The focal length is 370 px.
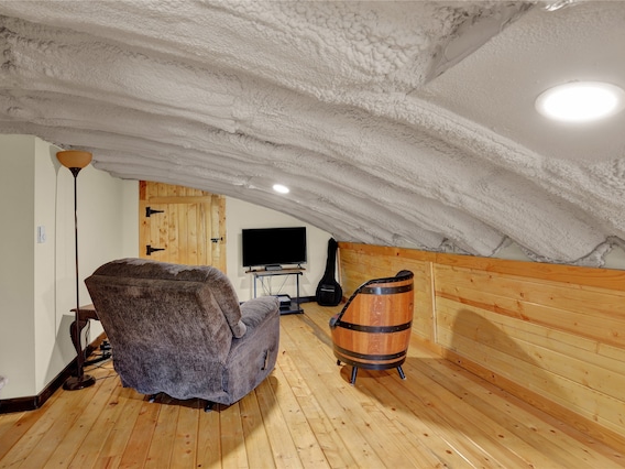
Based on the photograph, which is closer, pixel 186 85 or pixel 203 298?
pixel 186 85

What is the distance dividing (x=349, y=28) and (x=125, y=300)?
200 centimetres

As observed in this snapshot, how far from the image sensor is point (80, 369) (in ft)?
9.58

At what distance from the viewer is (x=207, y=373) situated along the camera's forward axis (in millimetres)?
2375

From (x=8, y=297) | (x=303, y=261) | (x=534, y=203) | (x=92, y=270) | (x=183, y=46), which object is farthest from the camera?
(x=303, y=261)

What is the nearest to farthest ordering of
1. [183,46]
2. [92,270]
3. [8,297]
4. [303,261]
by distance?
1. [183,46]
2. [8,297]
3. [92,270]
4. [303,261]

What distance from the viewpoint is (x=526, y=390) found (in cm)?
261

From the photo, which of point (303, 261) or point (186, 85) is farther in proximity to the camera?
point (303, 261)

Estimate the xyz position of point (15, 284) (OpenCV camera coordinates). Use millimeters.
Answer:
(-2084, 352, 2519)

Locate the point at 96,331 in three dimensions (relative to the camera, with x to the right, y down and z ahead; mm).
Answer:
(-2375, 1069, 3965)

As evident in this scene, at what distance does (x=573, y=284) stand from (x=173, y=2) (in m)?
2.50

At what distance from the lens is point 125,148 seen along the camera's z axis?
9.40 feet

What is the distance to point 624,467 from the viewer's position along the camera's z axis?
189cm

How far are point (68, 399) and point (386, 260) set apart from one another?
3.38 m

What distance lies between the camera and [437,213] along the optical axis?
273 centimetres

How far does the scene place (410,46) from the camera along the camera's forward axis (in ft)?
3.99

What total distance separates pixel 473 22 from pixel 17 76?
1.92 m

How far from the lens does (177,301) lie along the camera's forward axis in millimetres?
2171

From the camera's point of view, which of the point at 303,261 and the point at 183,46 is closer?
the point at 183,46

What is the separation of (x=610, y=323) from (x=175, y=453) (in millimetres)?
2485

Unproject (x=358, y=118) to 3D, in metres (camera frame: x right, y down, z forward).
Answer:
(0.23, -0.59, 1.87)

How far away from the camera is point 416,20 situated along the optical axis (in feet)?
3.71

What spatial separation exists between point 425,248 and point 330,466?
2335 mm
